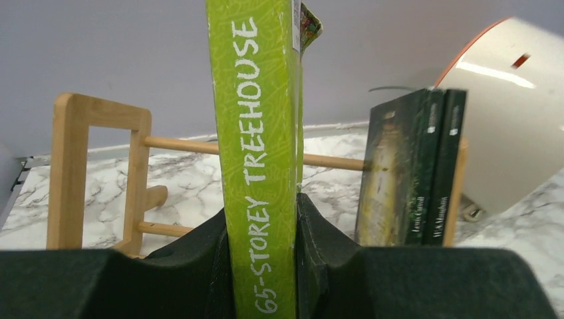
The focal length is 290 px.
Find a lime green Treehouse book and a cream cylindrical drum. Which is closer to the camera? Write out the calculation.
Lime green Treehouse book: pixel (253, 26), depth ~ 7.7 cm
Cream cylindrical drum: pixel (508, 66), depth ~ 34.2 cm
Depths: 7.7 < 34.2
Closer to the camera: lime green Treehouse book
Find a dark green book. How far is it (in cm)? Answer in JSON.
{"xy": [455, 96], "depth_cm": 21.6}
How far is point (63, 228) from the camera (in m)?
0.259
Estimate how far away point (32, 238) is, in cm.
41.4
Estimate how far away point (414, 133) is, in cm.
23.1
